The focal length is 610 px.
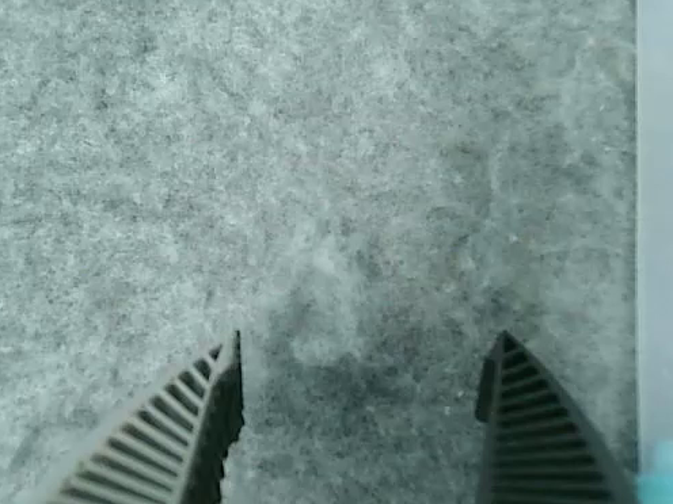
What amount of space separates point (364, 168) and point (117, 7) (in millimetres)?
83

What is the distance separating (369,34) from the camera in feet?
0.556

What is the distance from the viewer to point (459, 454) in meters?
0.145

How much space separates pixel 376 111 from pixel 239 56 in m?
0.040

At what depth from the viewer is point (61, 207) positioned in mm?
157

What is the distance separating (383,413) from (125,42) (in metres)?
0.121

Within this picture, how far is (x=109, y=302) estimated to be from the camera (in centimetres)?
15.2

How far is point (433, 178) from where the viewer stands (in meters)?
0.160

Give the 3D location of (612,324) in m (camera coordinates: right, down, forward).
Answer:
(0.067, 0.018, 0.151)

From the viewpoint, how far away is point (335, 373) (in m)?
0.148

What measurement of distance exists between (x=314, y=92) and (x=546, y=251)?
0.073m

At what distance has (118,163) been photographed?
16.1 cm

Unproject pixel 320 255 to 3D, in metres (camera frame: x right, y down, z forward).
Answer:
(-0.004, 0.001, 0.155)

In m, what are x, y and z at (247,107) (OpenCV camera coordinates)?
(-0.024, -0.038, 0.164)

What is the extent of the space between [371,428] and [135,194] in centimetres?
8.5

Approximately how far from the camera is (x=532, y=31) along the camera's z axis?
169 millimetres

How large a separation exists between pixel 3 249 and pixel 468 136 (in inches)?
4.88

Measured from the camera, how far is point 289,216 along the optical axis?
15.8cm

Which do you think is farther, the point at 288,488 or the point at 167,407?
the point at 288,488

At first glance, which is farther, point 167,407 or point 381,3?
point 381,3
